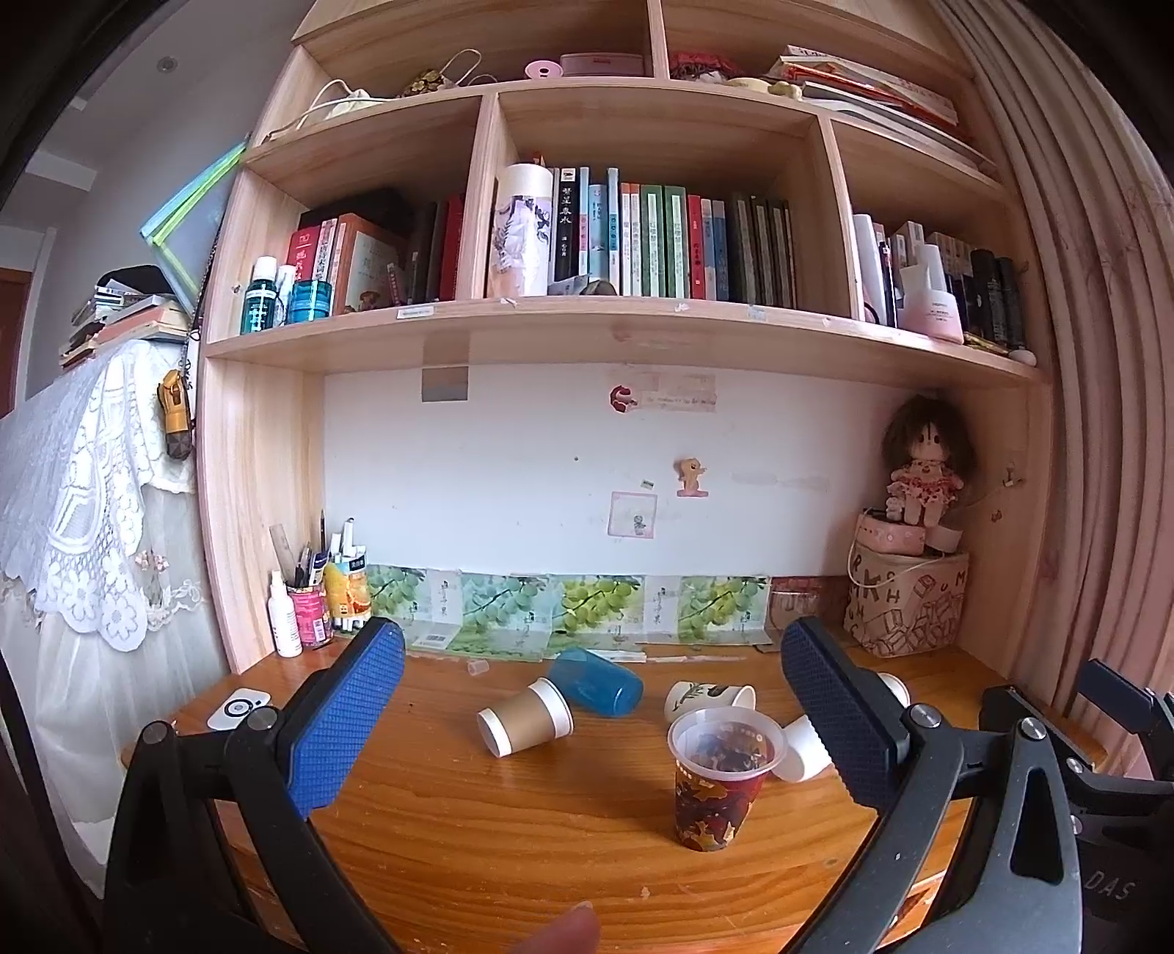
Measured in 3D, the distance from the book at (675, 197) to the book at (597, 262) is 6 inches.
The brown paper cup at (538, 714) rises 3 inches from the table.
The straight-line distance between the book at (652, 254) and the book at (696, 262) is 2 inches.
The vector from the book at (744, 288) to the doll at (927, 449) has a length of 16 inches.
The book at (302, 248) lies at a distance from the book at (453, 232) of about 11 inches.
